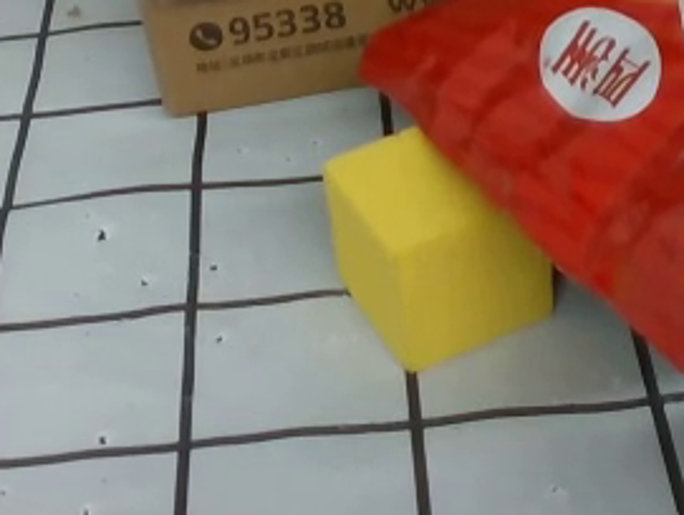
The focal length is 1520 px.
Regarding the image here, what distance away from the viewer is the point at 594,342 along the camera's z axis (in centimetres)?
33.5

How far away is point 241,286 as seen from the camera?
1.191ft

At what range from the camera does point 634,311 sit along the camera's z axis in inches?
10.24

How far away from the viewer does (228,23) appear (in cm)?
38.8

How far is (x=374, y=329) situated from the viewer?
347 millimetres

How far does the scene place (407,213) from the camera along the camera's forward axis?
313mm

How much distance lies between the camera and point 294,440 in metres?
0.326

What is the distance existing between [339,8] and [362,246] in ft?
0.278

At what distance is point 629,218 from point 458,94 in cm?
6.1

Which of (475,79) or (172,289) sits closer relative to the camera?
(475,79)

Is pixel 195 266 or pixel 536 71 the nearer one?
pixel 536 71

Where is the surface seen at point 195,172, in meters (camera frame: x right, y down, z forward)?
(-0.038, -0.022, 0.398)

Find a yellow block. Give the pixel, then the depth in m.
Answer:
(432, 248), 0.308 m

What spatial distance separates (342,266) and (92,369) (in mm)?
62

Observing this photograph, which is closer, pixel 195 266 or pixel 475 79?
pixel 475 79

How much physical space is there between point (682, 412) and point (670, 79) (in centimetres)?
8.4

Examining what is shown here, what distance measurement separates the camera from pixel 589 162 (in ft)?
0.896

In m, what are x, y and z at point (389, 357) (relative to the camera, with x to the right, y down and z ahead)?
(0.011, 0.022, 0.341)
